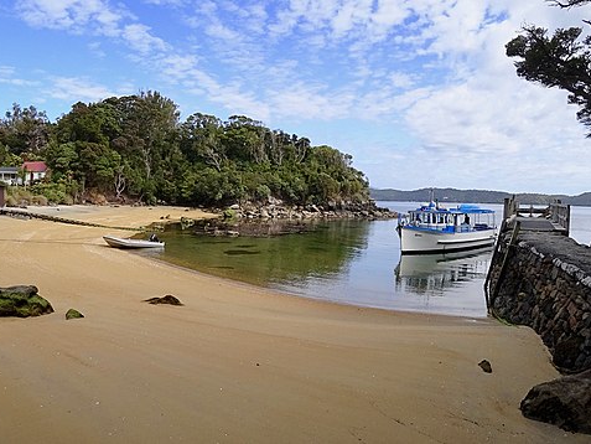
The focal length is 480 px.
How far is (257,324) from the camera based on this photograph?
8.99 m

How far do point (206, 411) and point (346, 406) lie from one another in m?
1.39

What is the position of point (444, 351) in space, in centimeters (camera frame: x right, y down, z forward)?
(226, 198, 753)

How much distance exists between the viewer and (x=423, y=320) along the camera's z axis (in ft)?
38.9

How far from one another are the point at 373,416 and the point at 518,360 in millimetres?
3790

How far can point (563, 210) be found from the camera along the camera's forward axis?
19608 millimetres

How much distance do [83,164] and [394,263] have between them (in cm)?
4687

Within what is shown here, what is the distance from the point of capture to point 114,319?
8.02 metres

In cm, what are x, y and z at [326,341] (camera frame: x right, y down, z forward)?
(49, 191, 774)

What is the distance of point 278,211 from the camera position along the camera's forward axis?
6023 centimetres

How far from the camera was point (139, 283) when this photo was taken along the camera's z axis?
13935 mm

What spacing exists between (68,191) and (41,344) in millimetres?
53669

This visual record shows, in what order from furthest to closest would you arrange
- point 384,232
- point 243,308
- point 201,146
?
point 201,146 → point 384,232 → point 243,308

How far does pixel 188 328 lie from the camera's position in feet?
25.5

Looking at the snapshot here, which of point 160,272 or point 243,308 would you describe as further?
point 160,272

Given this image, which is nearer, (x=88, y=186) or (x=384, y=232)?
(x=384, y=232)

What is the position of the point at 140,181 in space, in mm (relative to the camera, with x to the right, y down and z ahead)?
(-20590, -5357, 62444)

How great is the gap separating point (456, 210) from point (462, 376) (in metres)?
30.5

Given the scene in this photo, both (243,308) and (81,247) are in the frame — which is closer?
(243,308)

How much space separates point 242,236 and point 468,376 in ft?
93.9

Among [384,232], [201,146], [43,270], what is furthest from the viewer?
[201,146]

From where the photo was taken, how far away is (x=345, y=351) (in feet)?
23.1

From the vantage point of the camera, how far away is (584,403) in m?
4.72
